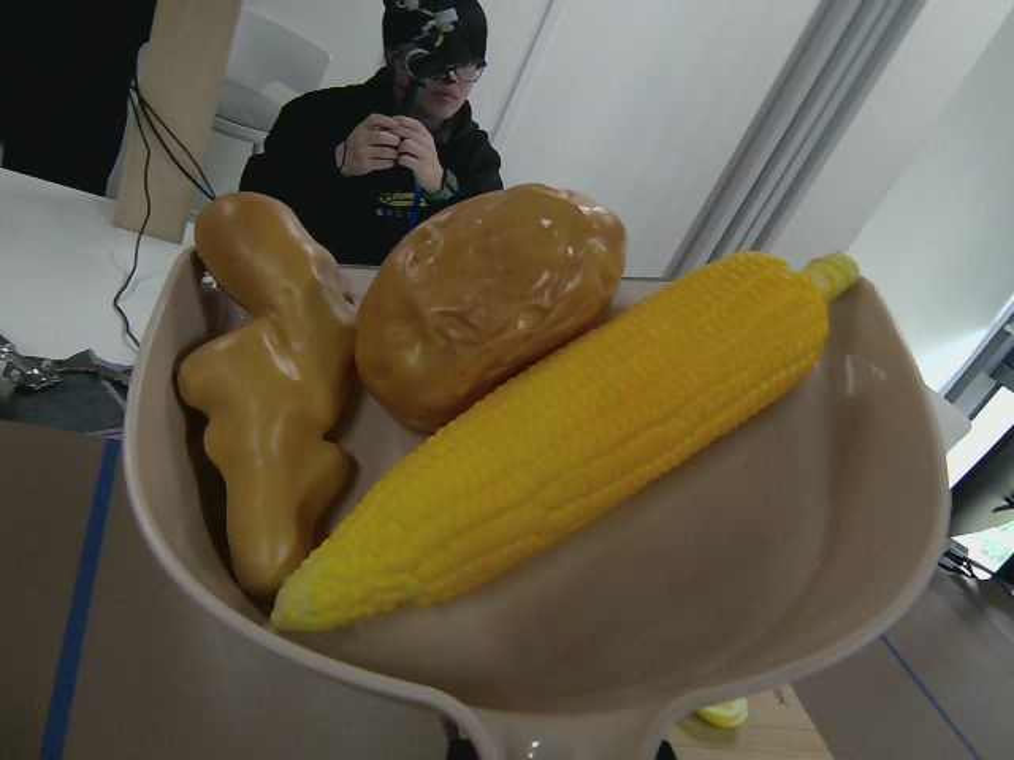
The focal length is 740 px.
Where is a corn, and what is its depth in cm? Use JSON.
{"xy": [575, 434], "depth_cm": 16.2}
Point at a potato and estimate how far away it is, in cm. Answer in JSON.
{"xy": [512, 269], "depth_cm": 17.7}
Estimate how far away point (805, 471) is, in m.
0.19
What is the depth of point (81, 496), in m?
0.50
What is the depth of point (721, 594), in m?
0.18
